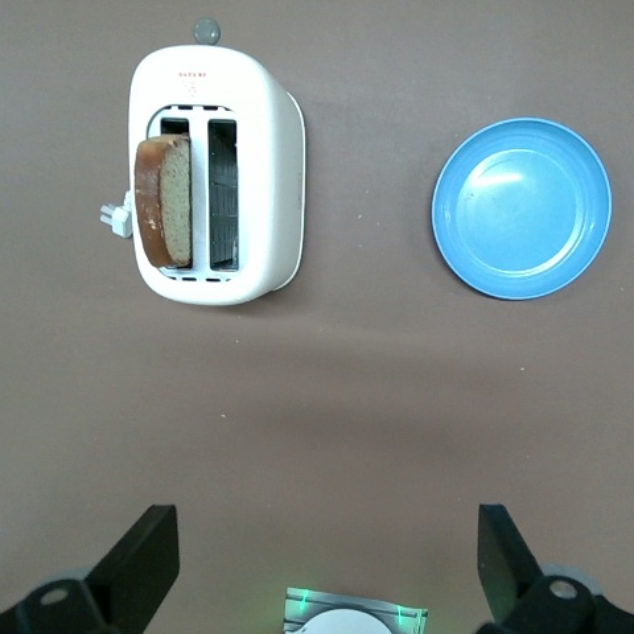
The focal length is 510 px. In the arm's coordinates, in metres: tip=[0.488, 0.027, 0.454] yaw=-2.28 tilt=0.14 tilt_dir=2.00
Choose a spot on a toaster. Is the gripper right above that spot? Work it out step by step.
Toaster: at (213, 172)
Going straight down, the gripper lands at: (376, 290)
Offset right in the image ≈ -0.138 m
Offset up in the image ≈ 0.130 m
Image right, in the arm's axes = (cos(yaw), sin(yaw)) = (cos(-2.28), sin(-2.28)) = (-0.651, -0.759)
Image up, in the arm's axes = (-sin(yaw), cos(yaw)) = (0.759, -0.651)
Move = offset right · image right + offset up · image up = -0.138 · (-0.651, -0.759) + 0.130 · (0.759, -0.651) = (0.189, 0.020) m
Goal = tip + move = (0.488, 0.027) + (0.189, 0.020) = (0.677, 0.047) m
Distance to move = √(0.189² + 0.020²) = 0.190 m
Lined up (within 0.02 m)? 0.190 ≥ 0.02, so no
